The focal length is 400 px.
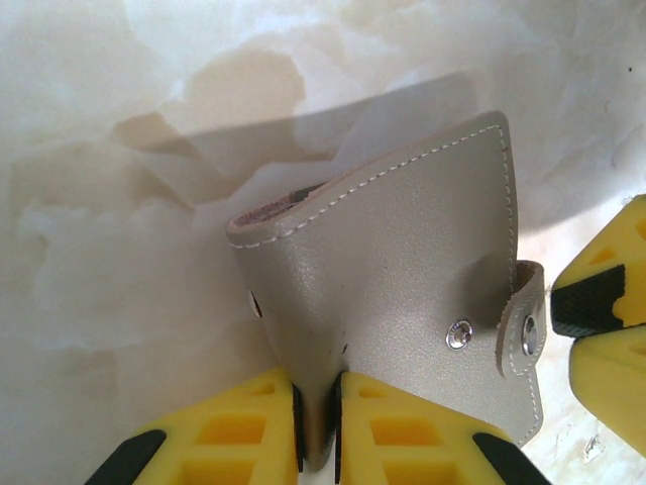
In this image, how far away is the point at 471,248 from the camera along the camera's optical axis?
3.84 inches

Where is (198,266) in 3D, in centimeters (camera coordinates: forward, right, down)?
(8.5, -2.5, 0.4)

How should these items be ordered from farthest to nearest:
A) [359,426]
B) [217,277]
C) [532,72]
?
[532,72], [217,277], [359,426]

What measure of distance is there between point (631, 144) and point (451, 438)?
0.15 metres

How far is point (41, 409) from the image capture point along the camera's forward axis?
77mm

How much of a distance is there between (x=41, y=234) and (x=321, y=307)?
0.05 m

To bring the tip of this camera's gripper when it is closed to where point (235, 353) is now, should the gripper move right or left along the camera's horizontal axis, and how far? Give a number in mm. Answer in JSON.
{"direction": "left", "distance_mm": 20}

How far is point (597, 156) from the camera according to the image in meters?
0.14

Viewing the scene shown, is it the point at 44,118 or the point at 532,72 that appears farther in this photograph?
the point at 532,72

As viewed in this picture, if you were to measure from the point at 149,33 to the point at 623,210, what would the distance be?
0.12 meters

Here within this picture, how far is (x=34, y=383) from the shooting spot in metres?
0.08

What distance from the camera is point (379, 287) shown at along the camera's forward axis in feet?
0.28

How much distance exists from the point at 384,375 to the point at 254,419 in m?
0.04

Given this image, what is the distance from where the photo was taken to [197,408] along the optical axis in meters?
0.07

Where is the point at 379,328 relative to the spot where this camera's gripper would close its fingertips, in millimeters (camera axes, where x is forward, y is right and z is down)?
(-5, 13, -16)

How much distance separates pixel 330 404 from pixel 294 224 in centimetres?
4.1

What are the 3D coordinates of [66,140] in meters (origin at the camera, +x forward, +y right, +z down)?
(0.070, -0.045, -0.019)

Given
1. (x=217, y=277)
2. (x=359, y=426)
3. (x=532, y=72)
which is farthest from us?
(x=532, y=72)

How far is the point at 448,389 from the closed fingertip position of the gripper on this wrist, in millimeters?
36

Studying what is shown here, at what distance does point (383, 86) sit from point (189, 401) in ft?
0.29

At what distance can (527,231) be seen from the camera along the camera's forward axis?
5.17 inches

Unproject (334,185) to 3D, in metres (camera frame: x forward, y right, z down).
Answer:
(0.074, 0.003, -0.011)

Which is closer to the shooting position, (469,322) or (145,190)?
(145,190)

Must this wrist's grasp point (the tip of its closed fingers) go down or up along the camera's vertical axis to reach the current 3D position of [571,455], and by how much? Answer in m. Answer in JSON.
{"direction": "down", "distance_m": 0.059}

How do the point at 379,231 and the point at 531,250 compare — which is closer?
the point at 379,231

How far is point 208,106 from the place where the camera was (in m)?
0.08

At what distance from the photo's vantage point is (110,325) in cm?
8.0
